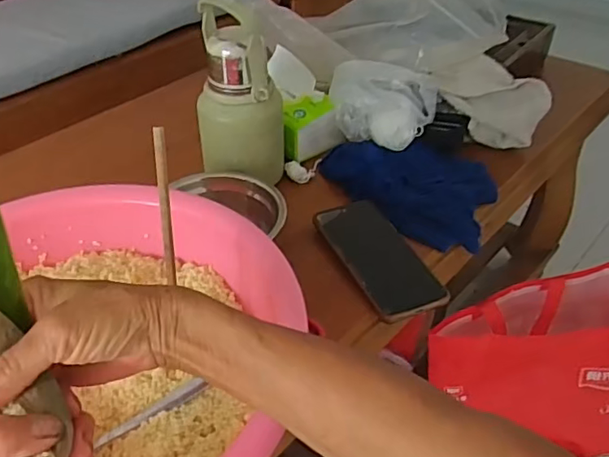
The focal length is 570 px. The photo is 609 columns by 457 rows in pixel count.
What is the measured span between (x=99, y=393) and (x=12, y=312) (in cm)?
18.1

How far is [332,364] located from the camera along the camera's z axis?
28.8 cm

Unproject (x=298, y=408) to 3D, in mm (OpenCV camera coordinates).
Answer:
(-3, 91, 288)

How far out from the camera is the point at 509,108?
0.768m

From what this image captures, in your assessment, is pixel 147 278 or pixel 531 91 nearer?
pixel 147 278

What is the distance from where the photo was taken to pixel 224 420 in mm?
417

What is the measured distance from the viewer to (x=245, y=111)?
658 mm

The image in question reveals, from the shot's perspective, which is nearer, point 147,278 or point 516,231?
point 147,278

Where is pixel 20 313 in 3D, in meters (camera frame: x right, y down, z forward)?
(-0.151, 0.045, 0.294)

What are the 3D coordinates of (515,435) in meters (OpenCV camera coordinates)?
(0.094, 0.093, 0.262)

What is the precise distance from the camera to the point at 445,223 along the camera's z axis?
665mm

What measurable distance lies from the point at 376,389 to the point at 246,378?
0.226ft

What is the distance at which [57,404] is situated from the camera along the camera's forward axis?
28.7cm

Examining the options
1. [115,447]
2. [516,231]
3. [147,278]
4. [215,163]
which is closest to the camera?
[115,447]

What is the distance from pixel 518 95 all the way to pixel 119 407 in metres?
0.620

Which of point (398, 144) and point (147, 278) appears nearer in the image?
point (147, 278)

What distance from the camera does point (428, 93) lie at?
74.7 centimetres

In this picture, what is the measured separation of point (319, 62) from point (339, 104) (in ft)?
0.276

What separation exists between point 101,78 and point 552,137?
0.889 meters

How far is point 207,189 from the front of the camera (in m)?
0.630

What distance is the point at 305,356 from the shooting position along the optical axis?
0.958 ft

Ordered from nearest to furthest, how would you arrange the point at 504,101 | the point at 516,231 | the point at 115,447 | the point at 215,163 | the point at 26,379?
the point at 26,379 → the point at 115,447 → the point at 215,163 → the point at 504,101 → the point at 516,231

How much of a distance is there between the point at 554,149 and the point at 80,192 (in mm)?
671
